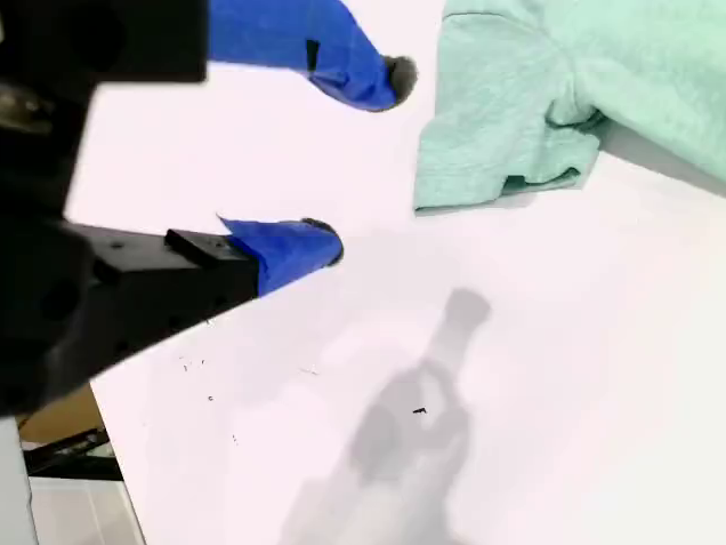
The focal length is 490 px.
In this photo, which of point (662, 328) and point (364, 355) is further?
point (364, 355)

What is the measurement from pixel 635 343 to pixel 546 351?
0.025m

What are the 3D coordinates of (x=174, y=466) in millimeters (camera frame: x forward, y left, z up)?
(255, 93, -105)

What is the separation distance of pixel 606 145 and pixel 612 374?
0.264 feet

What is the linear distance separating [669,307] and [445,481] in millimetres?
91

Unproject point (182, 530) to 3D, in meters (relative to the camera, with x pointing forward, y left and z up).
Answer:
(0.236, 0.081, -0.129)

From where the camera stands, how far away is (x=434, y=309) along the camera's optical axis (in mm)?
186

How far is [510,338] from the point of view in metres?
0.161

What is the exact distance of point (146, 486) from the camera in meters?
0.262

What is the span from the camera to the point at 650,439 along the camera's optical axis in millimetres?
128

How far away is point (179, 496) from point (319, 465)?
0.288 ft

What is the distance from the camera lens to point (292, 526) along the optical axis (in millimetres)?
199

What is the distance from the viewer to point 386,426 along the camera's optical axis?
0.608ft

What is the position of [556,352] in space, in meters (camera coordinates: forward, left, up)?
(0.150, -0.060, -0.027)

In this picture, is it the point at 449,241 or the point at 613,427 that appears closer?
the point at 613,427

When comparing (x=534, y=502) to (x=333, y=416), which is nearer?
(x=534, y=502)

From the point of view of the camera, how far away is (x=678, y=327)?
130 mm

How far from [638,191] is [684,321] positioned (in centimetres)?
4.5

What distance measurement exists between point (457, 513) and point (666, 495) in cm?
6.2

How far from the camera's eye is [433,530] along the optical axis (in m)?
0.160

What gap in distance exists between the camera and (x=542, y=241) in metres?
0.164
